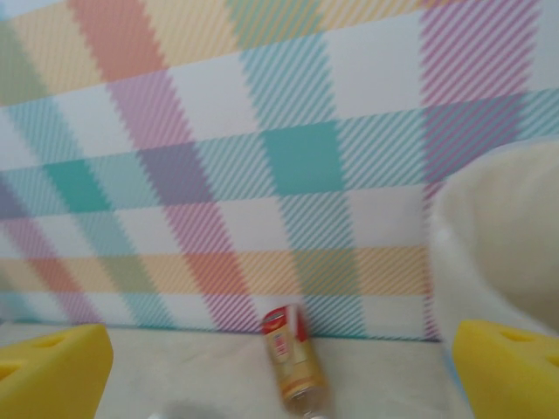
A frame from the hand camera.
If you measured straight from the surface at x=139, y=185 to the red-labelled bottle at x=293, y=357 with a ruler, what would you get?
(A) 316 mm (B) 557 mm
(A)
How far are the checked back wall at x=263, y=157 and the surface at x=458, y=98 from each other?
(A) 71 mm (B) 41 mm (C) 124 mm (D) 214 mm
(D)
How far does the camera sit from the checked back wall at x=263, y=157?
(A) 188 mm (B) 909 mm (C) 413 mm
(C)
